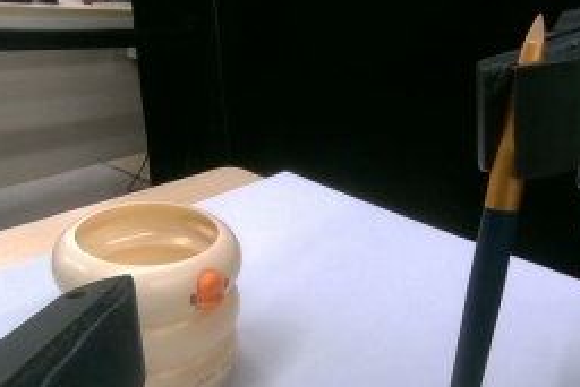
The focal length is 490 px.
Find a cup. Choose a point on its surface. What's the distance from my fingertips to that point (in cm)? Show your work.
Where the fingertips would meet: at (369, 288), depth ≈ 11.2 cm
Cup: at (161, 243), depth ≈ 30.8 cm
Ahead = object depth − fingertip depth = 30.8 − 11.2 = 19.6 cm
Right of the fingertips ≈ -11.1 cm
Down from the fingertips ≈ -1.7 cm
Total distance = √(ahead² + right² + down²) = √(19.6² + (-11.1)² + (-1.7)²) = 22.6 cm
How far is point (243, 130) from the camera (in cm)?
148.9
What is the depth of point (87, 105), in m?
1.550
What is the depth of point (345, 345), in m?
0.364
